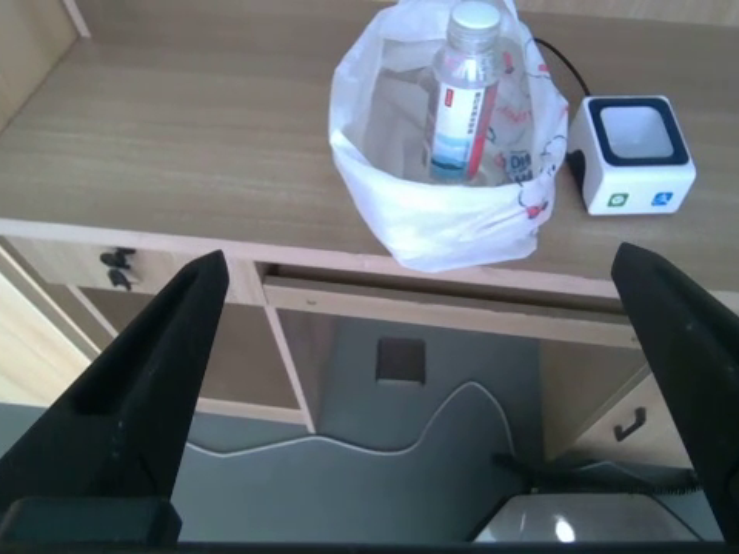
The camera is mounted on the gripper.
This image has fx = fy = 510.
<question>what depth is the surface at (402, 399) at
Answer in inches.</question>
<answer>The surface at (402, 399) sits about 42.7 in away.</answer>
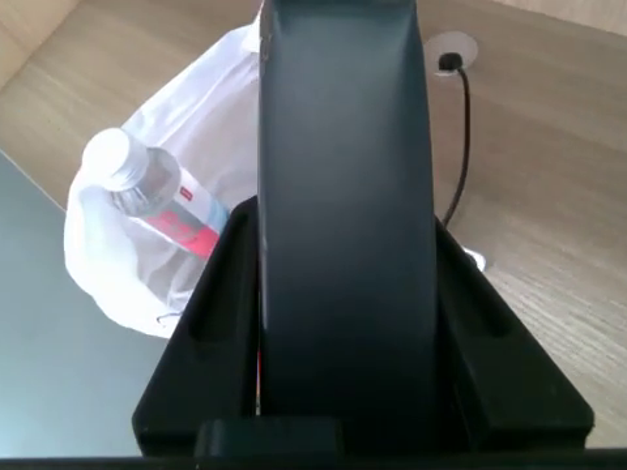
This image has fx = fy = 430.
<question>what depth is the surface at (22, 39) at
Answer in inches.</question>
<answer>The surface at (22, 39) sits about 24.4 in away.</answer>
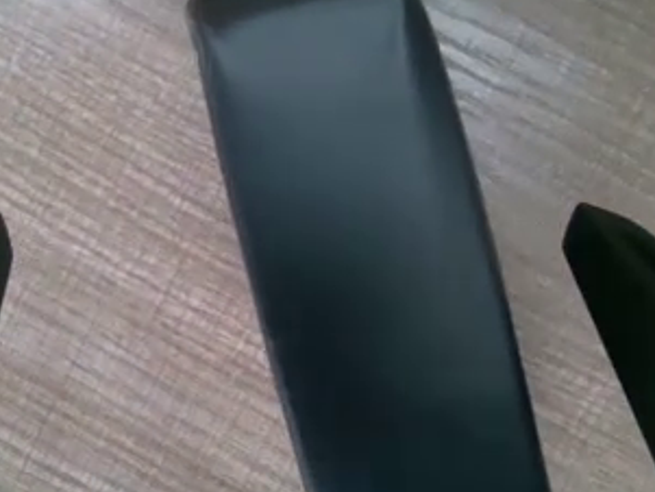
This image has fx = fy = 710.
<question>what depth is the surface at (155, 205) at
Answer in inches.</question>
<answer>The surface at (155, 205) sits about 6.5 in away.</answer>
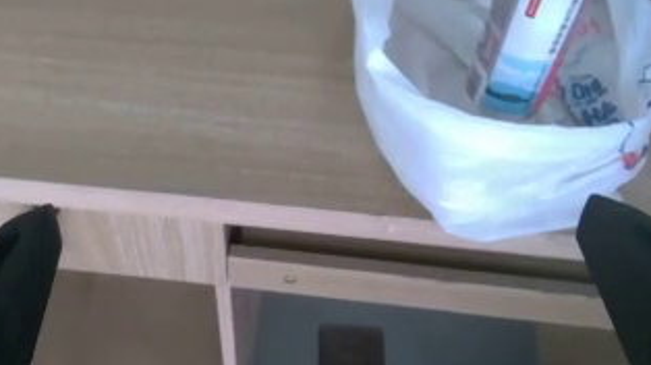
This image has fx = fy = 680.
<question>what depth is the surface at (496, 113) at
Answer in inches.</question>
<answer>The surface at (496, 113) sits about 19.0 in away.</answer>
